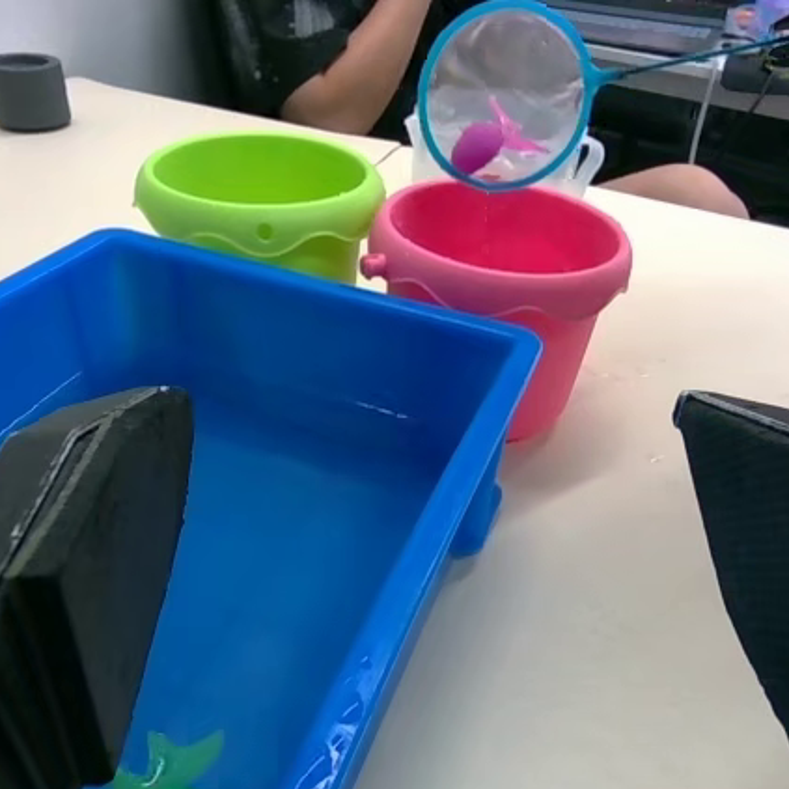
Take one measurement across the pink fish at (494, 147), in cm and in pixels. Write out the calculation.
Actual span ≈ 3.0 cm
Opposite edges: (469, 174), (516, 126)
Span in the image = √((516 - 469)² + (174 - 126)²) = 67 px
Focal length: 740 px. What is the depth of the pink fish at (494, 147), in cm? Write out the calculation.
Depth = focal length × actual span / span in the image = 740 × 3.0 / 67 = 33.1 cm
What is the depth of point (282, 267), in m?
0.34
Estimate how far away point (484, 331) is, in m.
0.28
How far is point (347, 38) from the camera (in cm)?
94.1
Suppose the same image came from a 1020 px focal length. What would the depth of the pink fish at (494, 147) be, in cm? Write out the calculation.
Depth = focal length × actual span / span in the image = 1020 × 3.0 / 67 = 45.7 cm
